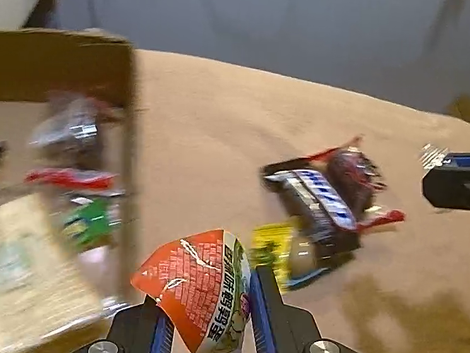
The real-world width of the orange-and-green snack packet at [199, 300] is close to 3.5 centimetres.
